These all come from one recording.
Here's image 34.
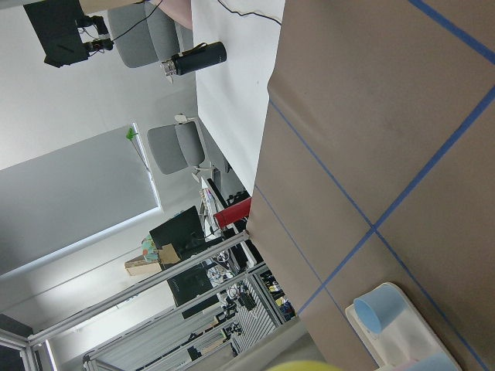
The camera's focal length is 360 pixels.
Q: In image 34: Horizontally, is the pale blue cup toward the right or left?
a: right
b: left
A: a
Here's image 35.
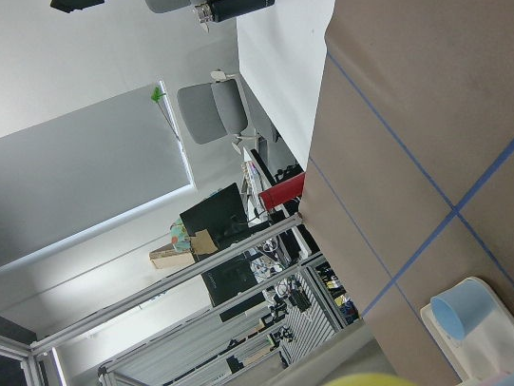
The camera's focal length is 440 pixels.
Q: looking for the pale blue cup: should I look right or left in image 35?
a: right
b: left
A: a
